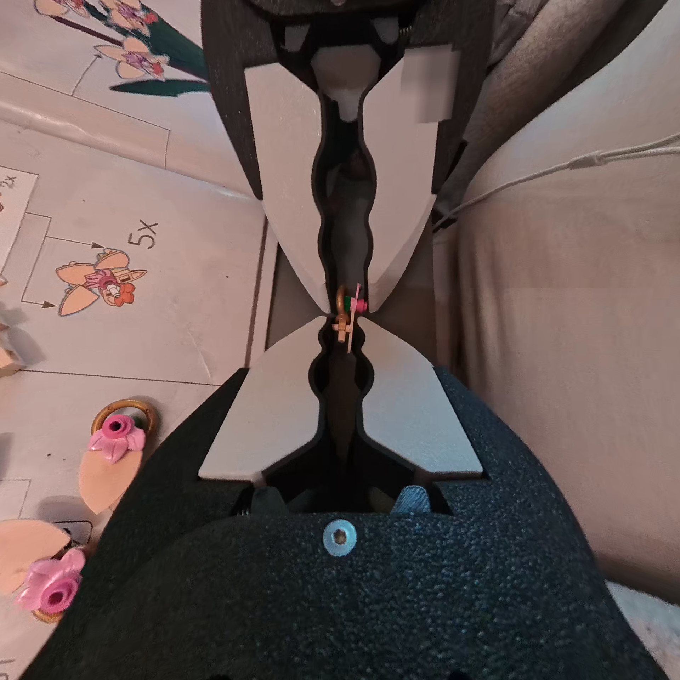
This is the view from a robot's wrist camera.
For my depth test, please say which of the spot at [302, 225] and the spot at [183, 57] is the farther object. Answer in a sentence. It's the spot at [183, 57].
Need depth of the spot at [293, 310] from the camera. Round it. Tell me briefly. Estimated at 14 cm.
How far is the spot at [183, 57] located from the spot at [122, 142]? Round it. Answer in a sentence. The distance is about 7 cm.
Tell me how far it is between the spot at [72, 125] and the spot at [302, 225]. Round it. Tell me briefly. approx 12 cm
